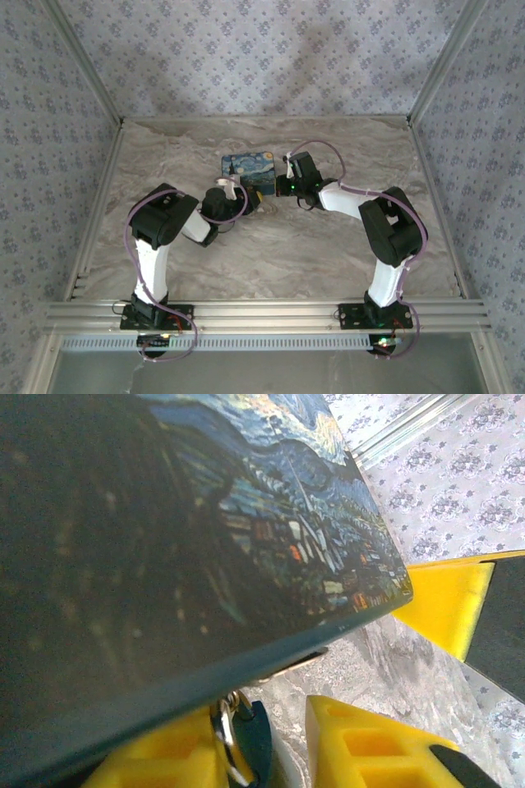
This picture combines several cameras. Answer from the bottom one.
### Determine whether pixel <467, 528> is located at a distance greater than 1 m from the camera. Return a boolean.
False

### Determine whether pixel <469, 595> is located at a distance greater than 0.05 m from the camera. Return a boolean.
True

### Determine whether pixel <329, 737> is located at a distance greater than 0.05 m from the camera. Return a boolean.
True

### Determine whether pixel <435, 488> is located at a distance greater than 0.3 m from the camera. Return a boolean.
True

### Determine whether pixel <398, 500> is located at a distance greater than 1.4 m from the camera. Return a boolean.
False

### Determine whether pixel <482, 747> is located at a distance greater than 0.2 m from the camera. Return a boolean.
True

